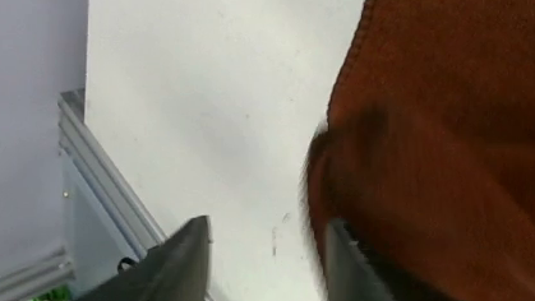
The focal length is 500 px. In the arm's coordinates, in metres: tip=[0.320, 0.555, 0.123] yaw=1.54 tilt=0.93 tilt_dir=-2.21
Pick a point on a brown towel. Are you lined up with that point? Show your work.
Brown towel: pixel (493, 151)
Where the gripper would land if lowered vertically: (432, 151)
Offset right in the picture ≈ 0.023 m
Offset up in the picture ≈ 0.007 m
Picture right, in the arm's axes = (cos(yaw), sin(yaw)) = (cos(1.54), sin(1.54)) = (0.031, 1.000)
Picture up, in the arm's axes = (-sin(yaw), cos(yaw)) = (-1.000, 0.031)
Move = offset right · picture right + offset up · picture up = 0.023 · (0.031, 1.000) + 0.007 · (-1.000, 0.031) = (-0.006, 0.023) m
New position = tip + move = (0.320, 0.555) + (-0.006, 0.023) = (0.314, 0.578) m
Length of the move = √((-0.006)² + 0.023²) = 0.024 m
Lined up (within 0.02 m)? 0.024 ≥ 0.02, so no
